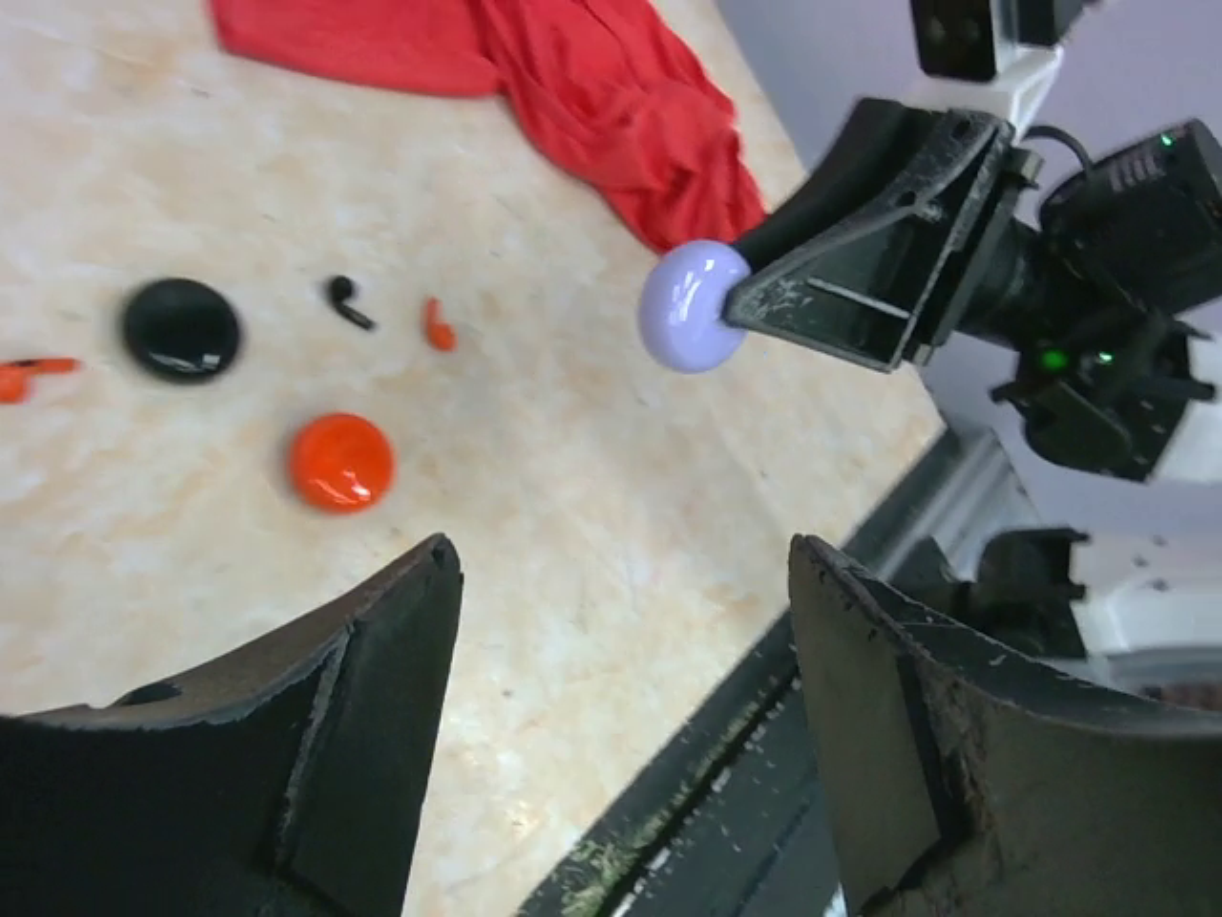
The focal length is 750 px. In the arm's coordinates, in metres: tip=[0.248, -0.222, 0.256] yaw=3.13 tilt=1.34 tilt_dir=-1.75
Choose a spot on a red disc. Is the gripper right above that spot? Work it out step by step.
Red disc: at (340, 459)
Where the gripper would land: (329, 684)
Gap right in the picture ≈ -0.015 m
Gap up in the picture ≈ 0.099 m
Picture right, in the arm's axes = (cos(yaw), sin(yaw)) = (cos(3.13), sin(3.13)) = (-1.000, 0.012)
Picture up, in the arm's axes = (-sin(yaw), cos(yaw)) = (-0.012, -1.000)
Move = gap right × picture right + gap up × picture up = -0.015 × (-1.000, 0.012) + 0.099 × (-0.012, -1.000) = (0.014, -0.099) m
Goal = tip + move = (0.248, -0.222) + (0.014, -0.099) = (0.262, -0.321) m
Distance to move = √(0.014² + (-0.099)²) = 0.100 m
Lined up (within 0.02 m)? 0.100 ≥ 0.02, so no
